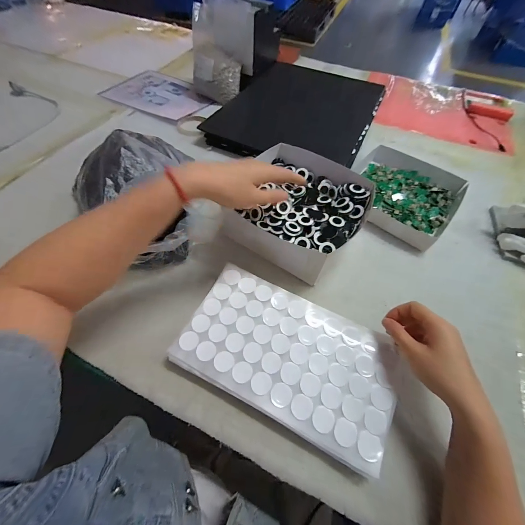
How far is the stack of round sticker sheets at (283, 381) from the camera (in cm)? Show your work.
Edges: (200, 303), (393, 417)
Real size ≈ 31.8 cm
Apparent size = sqrt((393 - 200)^2 + (417 - 303)^2) = 224 px
Focal length ≈ 250 px
Depth = focal length * real size / apparent size = 250 * 31.8 / 224 = 35.5 cm
